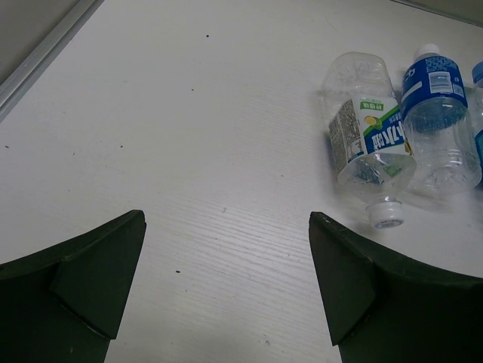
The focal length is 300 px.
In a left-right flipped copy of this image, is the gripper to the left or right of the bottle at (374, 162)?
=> right
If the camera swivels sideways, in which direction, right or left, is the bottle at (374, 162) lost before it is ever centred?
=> left
